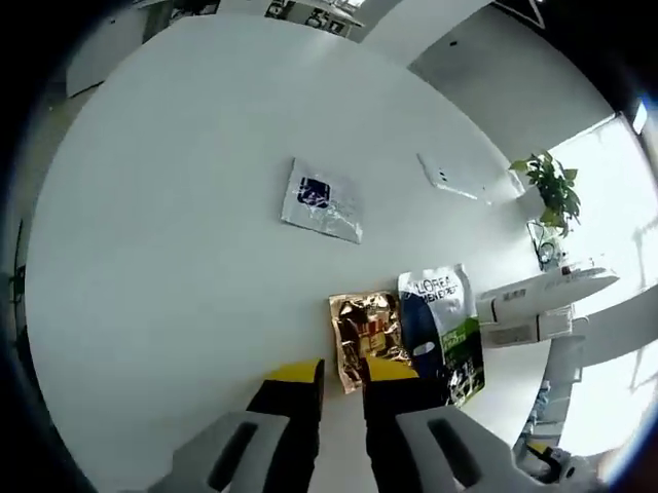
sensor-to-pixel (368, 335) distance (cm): 13.9
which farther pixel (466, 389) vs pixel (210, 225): pixel (466, 389)
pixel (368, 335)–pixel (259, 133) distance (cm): 17.9
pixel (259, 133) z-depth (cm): 15.0
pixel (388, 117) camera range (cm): 26.3
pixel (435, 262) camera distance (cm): 20.5
